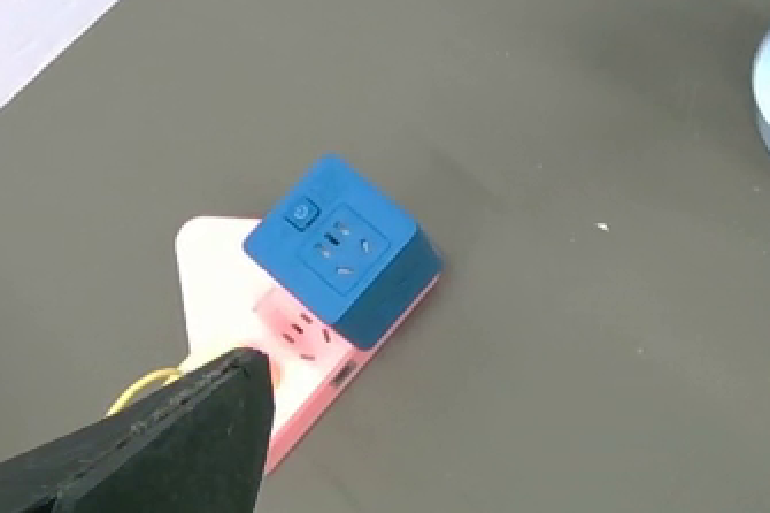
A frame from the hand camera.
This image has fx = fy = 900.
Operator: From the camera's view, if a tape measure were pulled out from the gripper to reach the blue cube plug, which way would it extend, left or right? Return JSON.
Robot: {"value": "left"}
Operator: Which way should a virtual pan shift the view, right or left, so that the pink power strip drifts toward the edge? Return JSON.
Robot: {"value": "right"}
